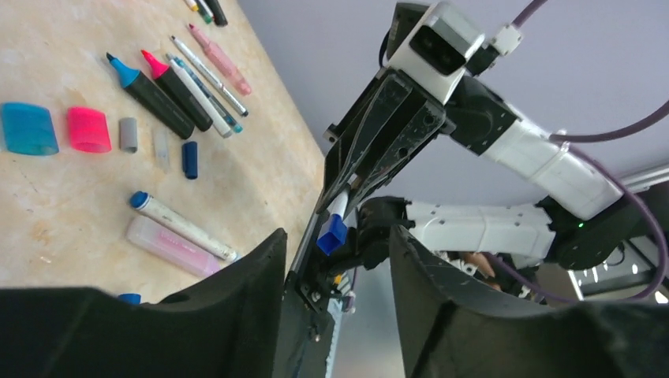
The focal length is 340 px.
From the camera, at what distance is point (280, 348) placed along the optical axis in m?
0.38

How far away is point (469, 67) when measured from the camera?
0.26 m

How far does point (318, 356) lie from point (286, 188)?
0.791 feet

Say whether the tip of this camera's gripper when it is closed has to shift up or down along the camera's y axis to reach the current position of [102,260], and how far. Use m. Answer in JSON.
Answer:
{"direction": "down", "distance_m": 0.032}

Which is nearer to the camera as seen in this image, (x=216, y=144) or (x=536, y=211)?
(x=216, y=144)

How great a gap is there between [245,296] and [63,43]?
315mm

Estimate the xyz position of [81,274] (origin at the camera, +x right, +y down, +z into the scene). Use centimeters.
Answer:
(-17.4, 5.7, 22.6)

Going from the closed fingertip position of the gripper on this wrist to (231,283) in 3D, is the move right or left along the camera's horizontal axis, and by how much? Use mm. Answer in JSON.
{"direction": "left", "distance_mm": 27}

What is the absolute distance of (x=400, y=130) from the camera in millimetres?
278

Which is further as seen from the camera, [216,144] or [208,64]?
[208,64]

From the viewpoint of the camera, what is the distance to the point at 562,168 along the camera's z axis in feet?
1.30

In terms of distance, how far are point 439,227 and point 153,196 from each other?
345 mm

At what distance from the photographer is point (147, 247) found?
0.27 meters

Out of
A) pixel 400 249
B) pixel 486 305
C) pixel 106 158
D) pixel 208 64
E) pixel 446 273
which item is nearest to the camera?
pixel 486 305

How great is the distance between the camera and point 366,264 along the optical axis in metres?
0.48

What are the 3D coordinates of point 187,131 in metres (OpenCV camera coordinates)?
(-0.159, -0.060, 0.354)

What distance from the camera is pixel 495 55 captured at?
0.25 m

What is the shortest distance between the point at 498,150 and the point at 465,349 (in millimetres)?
361

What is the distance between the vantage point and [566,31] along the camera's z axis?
1.968 ft

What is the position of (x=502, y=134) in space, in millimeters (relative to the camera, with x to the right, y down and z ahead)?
(175, -59, 366)

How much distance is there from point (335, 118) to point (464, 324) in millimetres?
718

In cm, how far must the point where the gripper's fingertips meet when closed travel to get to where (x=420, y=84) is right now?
17.9

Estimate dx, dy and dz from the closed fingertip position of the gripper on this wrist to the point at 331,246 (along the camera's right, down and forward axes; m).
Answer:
(-0.005, 0.015, 0.054)

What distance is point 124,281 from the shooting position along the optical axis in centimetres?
25.1

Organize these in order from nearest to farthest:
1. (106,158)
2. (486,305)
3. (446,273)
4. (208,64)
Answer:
(486,305) < (446,273) < (106,158) < (208,64)

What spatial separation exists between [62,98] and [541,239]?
0.53 m
